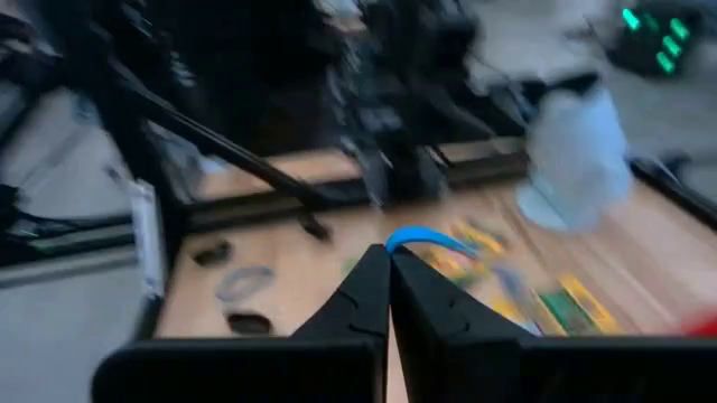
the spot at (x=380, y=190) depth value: 57 centimeters.
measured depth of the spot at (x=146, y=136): 47 centimeters.
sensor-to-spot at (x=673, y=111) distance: 238 centimeters.
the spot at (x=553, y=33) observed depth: 379 centimeters.
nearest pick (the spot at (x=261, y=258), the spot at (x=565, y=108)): The spot at (x=565, y=108).
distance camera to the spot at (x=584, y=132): 41 centimeters.
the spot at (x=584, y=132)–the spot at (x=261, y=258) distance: 43 centimeters.
